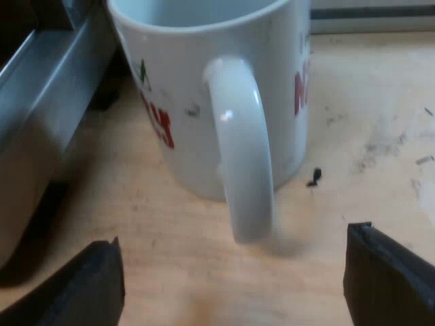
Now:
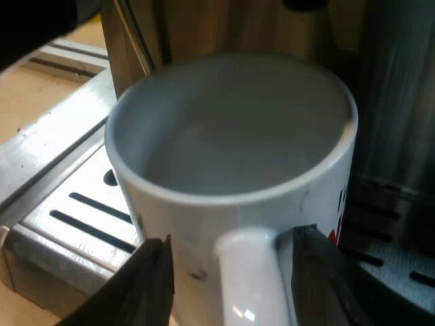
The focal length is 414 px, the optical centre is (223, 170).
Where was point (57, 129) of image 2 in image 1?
out of view
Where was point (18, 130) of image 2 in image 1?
out of view
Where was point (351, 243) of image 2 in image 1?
out of view
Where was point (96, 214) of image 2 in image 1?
out of view
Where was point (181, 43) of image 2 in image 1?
out of view
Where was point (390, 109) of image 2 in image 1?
out of view
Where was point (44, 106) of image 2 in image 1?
out of view
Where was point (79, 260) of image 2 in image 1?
out of view
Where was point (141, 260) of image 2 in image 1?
on the gripper
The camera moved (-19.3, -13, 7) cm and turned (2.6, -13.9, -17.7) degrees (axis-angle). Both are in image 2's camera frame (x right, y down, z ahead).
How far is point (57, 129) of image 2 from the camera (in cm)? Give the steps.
Same point in image 1: out of view, so can't triangulate
Depth by eye ≈ 31.4 cm
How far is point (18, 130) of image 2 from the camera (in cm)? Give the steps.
Same point in image 1: out of view, so can't triangulate
Depth by eye ≈ 40.4 cm
